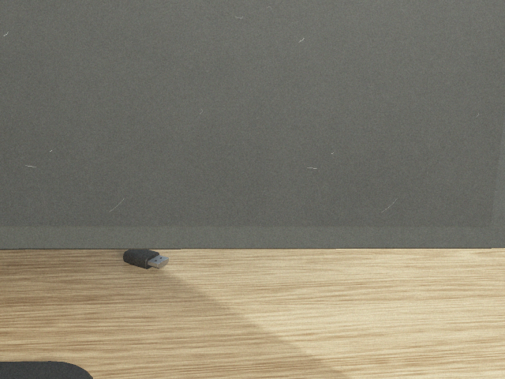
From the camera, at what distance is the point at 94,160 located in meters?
0.41

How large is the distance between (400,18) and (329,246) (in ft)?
0.35

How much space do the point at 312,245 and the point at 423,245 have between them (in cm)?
5.2

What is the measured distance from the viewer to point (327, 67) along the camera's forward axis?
1.349 ft

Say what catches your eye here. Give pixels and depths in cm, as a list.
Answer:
- plug (144, 258): 68.6 cm

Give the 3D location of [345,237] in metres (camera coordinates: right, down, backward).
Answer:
(0.042, 0.022, -0.439)

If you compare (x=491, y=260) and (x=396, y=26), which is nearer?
(x=396, y=26)

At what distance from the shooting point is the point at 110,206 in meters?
0.42

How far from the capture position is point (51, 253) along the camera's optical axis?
71.1 centimetres

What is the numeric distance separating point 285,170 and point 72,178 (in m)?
0.09

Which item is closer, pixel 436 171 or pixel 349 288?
pixel 436 171

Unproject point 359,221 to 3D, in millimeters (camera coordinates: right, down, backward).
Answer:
(49, 14, -436)

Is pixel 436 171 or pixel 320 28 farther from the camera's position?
pixel 436 171

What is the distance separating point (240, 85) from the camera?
410mm

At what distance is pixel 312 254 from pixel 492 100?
32.2 cm

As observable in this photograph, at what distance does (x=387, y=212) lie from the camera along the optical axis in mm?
436

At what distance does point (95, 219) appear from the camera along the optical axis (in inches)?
16.67

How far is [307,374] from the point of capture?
0.56 meters
